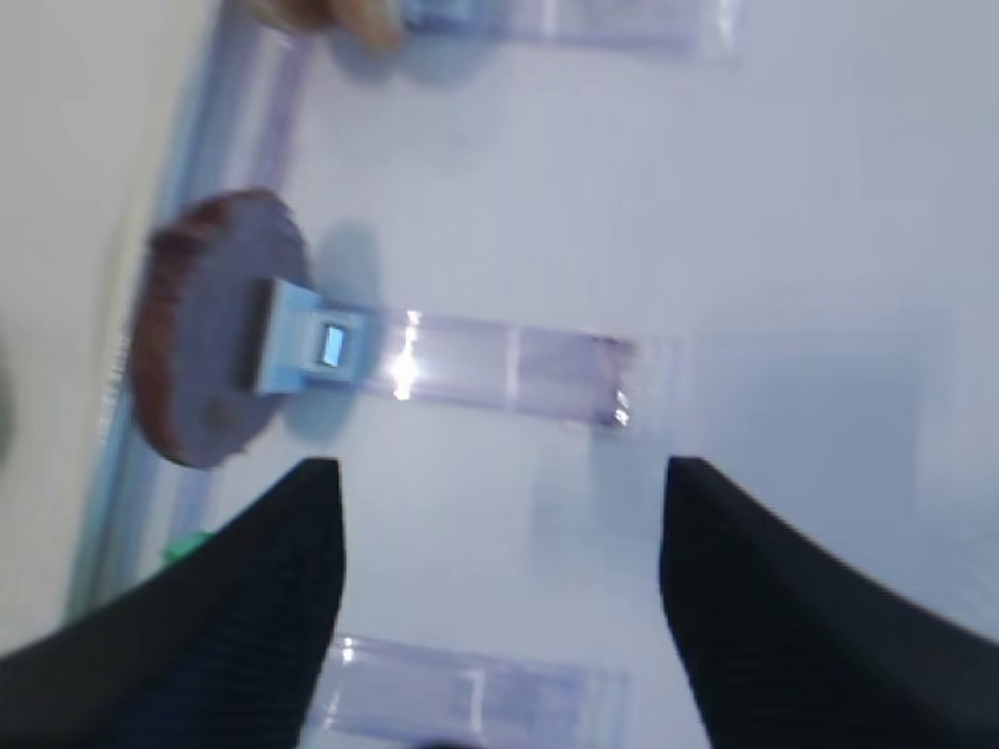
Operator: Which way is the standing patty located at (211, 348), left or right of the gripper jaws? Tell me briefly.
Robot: Left, I think.
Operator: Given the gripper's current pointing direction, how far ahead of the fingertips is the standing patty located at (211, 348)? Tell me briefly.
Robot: Roughly 10.0 centimetres.
